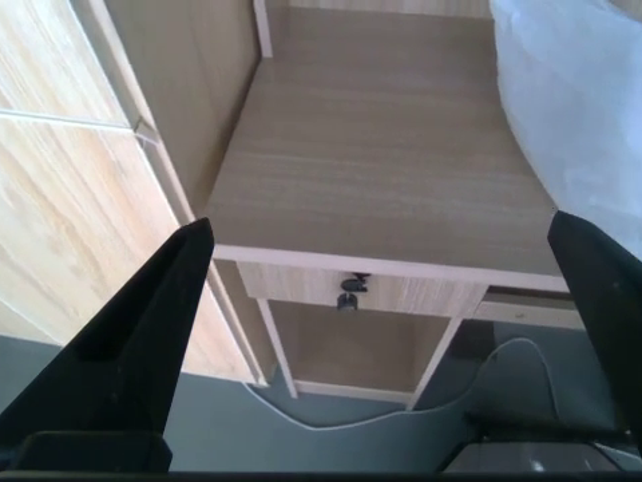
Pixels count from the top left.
Question: I need the actual distance from point (546, 190) to point (383, 159), not the on-screen one. Give it in millimetres.
Answer: The real-world distance between point (546, 190) and point (383, 159) is approximately 187 millimeters.

Question: What distance separates point (391, 202) from the camera? Give it in millimetres.
Answer: The picture puts point (391, 202) at a depth of 486 millimeters.

Question: what depth is point (522, 95) at
Give it in millimetres.
Answer: The picture puts point (522, 95) at a depth of 474 millimeters.

Question: Next, the distance between point (391, 202) and point (522, 95). Give it in millimetres.
Answer: A straight line from point (391, 202) to point (522, 95) would be 183 millimeters long.

Question: What's the 3D distance point (206, 406) to point (289, 346)? Give it in millimetres.
Answer: As the crow flies, point (206, 406) to point (289, 346) is 348 millimeters.

